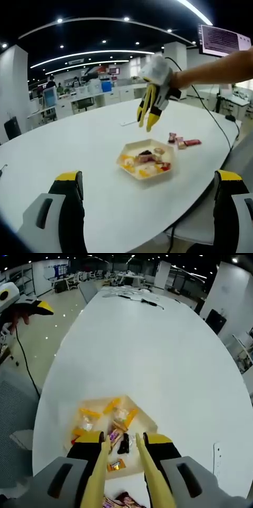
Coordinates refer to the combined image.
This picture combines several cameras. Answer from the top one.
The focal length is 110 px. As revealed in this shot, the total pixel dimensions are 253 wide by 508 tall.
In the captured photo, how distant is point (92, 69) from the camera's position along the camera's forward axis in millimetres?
6229

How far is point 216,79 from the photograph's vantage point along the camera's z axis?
21.3 cm

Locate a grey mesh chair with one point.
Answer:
[244, 153]

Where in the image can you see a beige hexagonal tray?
(152, 142)

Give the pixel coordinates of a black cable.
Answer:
[218, 125]

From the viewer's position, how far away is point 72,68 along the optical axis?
19.229ft

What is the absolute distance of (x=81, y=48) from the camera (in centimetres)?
388.2

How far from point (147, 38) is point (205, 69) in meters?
4.98

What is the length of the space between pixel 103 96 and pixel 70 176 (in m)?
2.66

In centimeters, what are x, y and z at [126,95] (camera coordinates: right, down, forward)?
(-0.7, -79.1, 280.3)

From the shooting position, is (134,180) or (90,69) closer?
(134,180)

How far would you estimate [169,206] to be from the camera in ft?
0.73

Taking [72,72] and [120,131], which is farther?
[72,72]

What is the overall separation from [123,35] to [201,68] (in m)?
4.63

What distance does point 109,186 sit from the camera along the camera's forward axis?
31.7 centimetres

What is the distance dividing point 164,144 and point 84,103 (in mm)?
3314

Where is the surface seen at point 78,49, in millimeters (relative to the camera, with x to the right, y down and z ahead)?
(-2430, -3484, 3904)

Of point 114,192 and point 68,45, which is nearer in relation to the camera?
point 114,192

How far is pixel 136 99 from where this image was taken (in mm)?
1383

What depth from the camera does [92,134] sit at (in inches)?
26.23

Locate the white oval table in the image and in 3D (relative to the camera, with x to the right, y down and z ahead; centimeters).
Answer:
(75, 142), at (-30.0, 8.9, 59.9)
